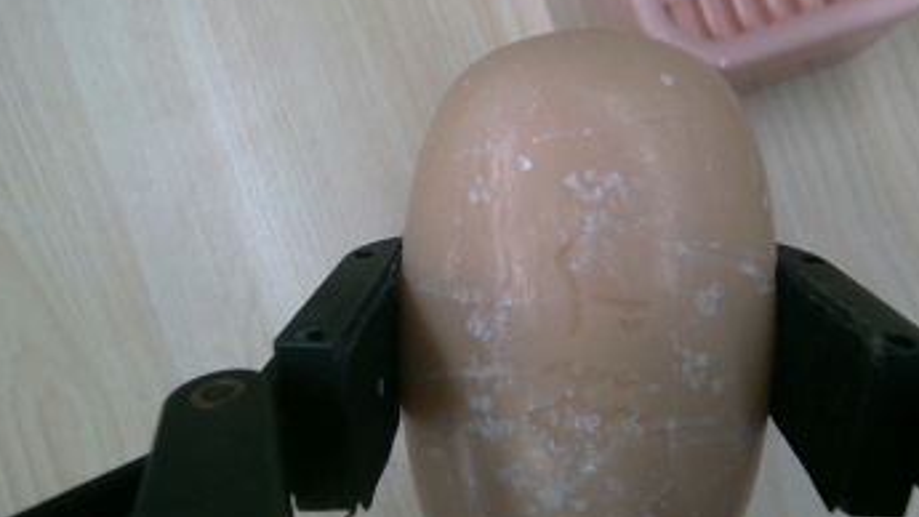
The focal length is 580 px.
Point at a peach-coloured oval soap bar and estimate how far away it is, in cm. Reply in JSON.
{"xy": [587, 297], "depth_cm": 7.1}
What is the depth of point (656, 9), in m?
0.130
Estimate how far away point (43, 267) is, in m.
0.160
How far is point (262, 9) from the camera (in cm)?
16.4
